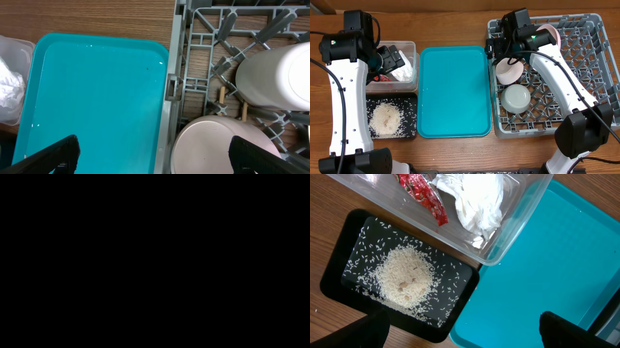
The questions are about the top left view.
Does the direction the gripper faces take it within 0.05 m of the grey dish rack at <172, 57>? Return a boolean. Answer: true
Does the direction the gripper faces take it within 0.04 m of the pink bowl at <218, 142>? Return a boolean. Answer: false
Does the direction the gripper faces take it within 0.05 m of the cream cup at <278, 77>? Return a boolean. Answer: false
